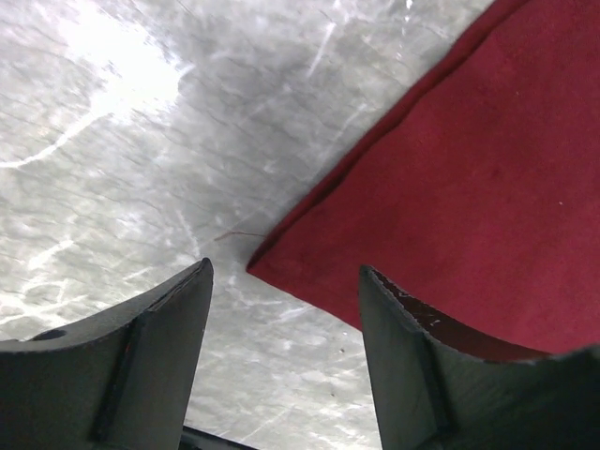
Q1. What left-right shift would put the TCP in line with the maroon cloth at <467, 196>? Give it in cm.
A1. right: 8.5

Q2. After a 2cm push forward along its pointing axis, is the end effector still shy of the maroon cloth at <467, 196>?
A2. yep

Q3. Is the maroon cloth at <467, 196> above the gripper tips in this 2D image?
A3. yep

